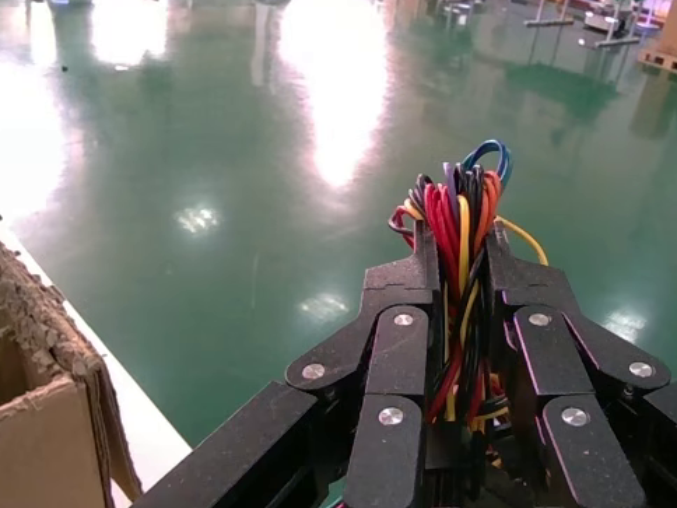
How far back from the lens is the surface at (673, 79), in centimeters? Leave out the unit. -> 552
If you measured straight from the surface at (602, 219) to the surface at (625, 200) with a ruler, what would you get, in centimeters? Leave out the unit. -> 34
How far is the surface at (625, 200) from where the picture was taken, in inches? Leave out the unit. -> 125
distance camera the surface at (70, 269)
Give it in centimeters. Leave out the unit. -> 217
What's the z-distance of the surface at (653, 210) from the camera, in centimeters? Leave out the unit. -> 310
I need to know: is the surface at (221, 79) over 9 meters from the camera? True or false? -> false
